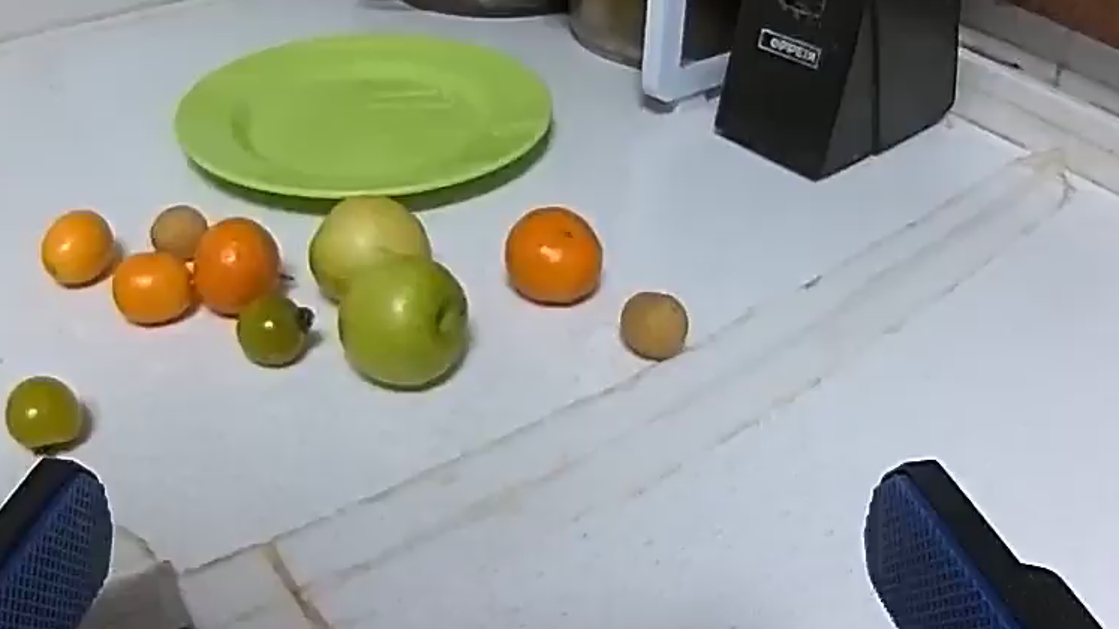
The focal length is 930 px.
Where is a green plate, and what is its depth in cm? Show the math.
Location: (312, 116)
Endpoints: (175, 128), (551, 106)
Size in pixels = sqrt((551 - 175)^2 + (128 - 106)^2) = 377 px
Actual size: about 21.7 cm
Depth = focal length * actual size / size in pixels = 930 * 21.7 / 377 = 53.5 cm
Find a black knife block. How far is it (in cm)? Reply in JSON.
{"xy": [845, 69], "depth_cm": 47.3}
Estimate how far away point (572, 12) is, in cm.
68.1
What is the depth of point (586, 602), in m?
0.27
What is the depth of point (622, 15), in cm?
63.3
